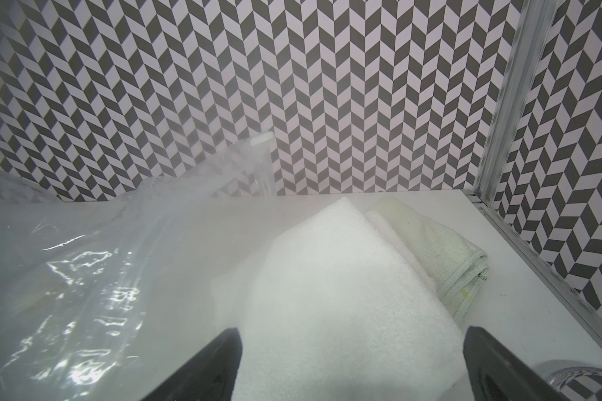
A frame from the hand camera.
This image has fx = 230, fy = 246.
**Question:** How much lateral travel brings the tool tip in line with the folded white terry towel at (350, 294)?
**Answer:** Close to 0.016m right.

**Question:** Say how far the tool tip is from the pale green cloth at (438, 248).
**Answer:** It measures 0.245m.

**Question:** Project the fingertip-to-folded white terry towel at (350, 294) vector onto the approach axis: how long is it?
**Answer:** 0.070m from the fingertips.

